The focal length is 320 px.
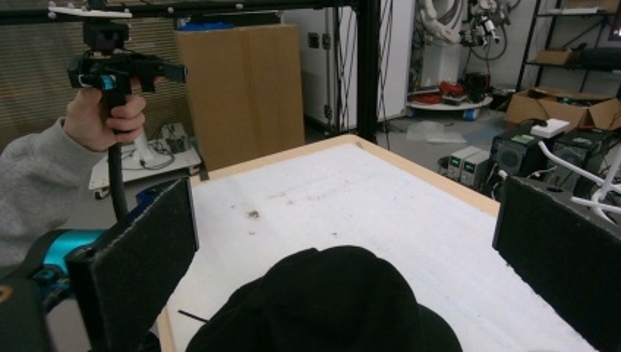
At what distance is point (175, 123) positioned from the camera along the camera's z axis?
2499 mm

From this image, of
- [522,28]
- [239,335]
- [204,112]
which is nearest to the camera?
[239,335]

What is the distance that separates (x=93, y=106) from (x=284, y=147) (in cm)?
192.3

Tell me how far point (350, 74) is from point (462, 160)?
902 millimetres

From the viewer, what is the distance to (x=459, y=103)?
2.81 metres

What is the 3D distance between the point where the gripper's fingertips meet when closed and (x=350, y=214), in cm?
45.2

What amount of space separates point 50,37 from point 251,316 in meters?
2.56

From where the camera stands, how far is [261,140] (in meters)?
2.22

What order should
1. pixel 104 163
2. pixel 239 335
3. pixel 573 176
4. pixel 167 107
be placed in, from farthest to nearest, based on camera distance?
pixel 167 107 > pixel 104 163 > pixel 573 176 > pixel 239 335

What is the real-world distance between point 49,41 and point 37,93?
346 mm

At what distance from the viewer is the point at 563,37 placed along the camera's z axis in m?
2.63

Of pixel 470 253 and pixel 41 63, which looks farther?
pixel 41 63

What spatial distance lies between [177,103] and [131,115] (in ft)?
7.41

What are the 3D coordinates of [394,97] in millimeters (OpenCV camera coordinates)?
(715, -661, 2704)

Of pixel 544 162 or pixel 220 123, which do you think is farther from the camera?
pixel 220 123

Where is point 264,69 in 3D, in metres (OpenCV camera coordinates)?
(-0.294, -0.673, 2.027)

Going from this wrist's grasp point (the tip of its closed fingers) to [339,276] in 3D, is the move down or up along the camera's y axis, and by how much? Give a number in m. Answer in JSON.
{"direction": "down", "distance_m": 0.088}

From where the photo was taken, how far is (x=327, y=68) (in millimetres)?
2288

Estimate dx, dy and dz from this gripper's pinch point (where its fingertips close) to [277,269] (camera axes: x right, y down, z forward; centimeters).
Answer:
(-4.0, 8.3, 19.1)

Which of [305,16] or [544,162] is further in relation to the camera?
[305,16]

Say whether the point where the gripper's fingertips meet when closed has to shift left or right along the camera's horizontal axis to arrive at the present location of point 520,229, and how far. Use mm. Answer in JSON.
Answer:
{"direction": "right", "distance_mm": 43}

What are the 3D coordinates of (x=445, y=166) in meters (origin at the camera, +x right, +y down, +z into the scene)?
(0.888, -0.059, 2.085)

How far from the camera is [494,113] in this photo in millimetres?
2954

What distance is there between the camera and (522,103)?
2402mm

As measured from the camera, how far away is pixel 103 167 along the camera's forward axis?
2.12 m

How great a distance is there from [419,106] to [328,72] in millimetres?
1015

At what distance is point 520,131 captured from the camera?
1.61 m
